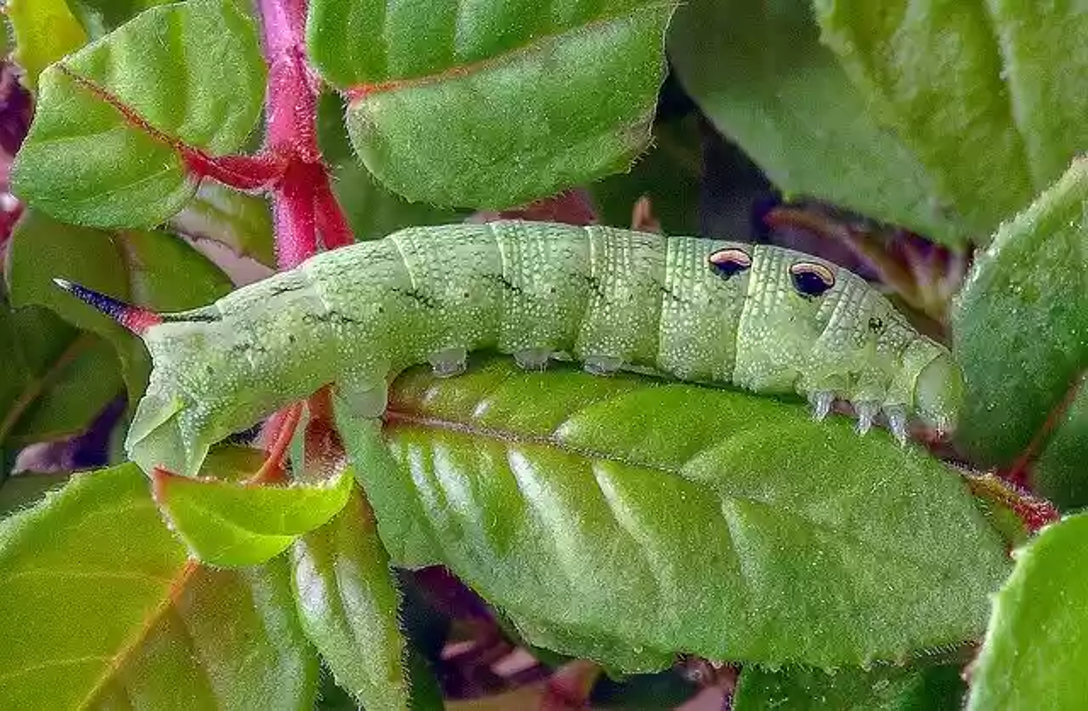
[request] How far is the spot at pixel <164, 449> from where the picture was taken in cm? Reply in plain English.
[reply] The camera is separated from the spot at pixel <164, 449> by 12.4 centimetres.
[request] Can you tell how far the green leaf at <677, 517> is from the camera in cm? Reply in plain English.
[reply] In camera coordinates, the green leaf at <677, 517> has a depth of 11.1 centimetres.
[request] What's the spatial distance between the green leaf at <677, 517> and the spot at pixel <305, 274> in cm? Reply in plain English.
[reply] The green leaf at <677, 517> and the spot at pixel <305, 274> are 3.4 centimetres apart.
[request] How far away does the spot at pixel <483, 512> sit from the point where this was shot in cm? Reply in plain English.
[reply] The distance from the camera to the spot at pixel <483, 512> is 11.4 centimetres.
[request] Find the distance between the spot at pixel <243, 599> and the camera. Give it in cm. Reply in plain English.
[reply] Seen from the camera, the spot at pixel <243, 599> lies at a depth of 12.2 centimetres.
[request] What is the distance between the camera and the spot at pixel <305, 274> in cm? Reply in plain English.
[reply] The spot at pixel <305, 274> appears at a camera distance of 12.7 centimetres.
